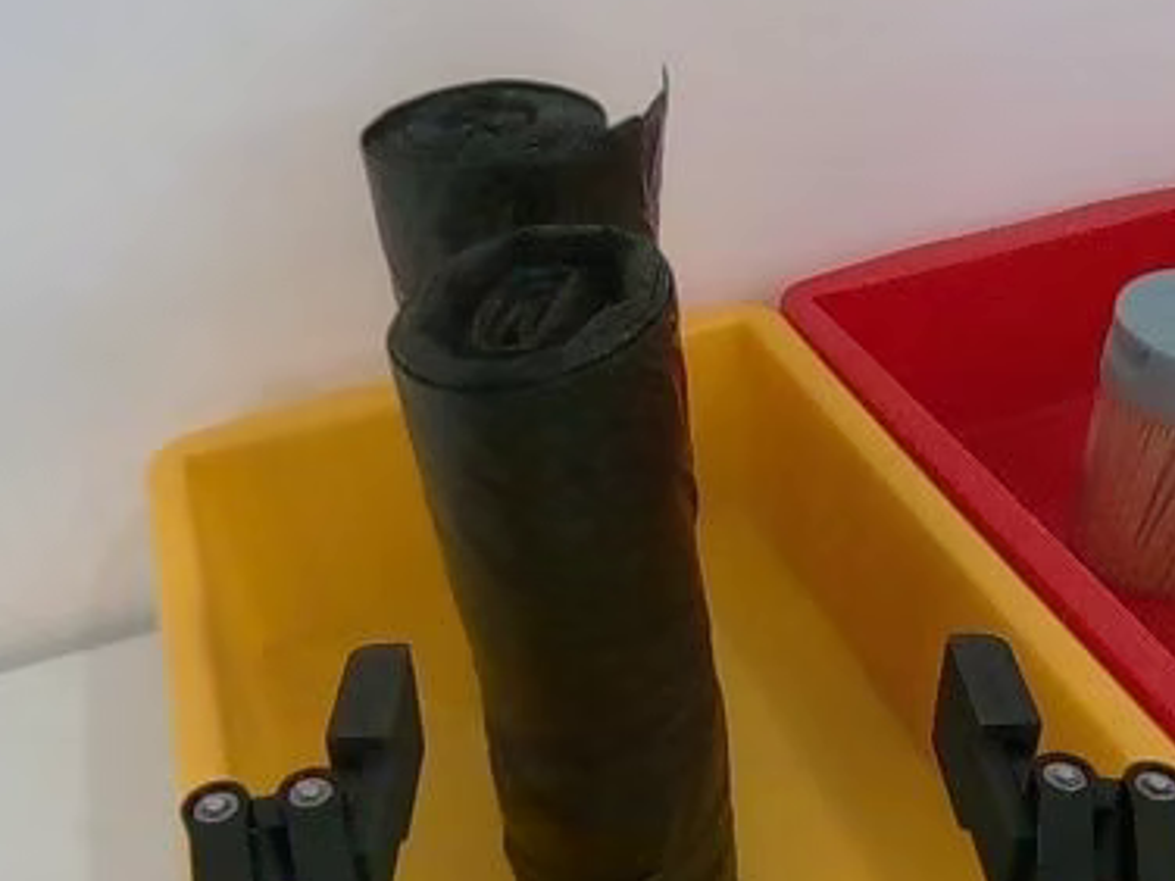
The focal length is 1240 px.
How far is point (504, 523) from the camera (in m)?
0.208
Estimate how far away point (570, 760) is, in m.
0.243
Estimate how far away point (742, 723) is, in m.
0.349
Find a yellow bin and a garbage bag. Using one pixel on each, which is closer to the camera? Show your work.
Yellow bin: pixel (226, 473), depth ≈ 35.1 cm
Garbage bag: pixel (570, 582), depth ≈ 21.5 cm
Depths: 21.5 < 35.1
Answer: garbage bag
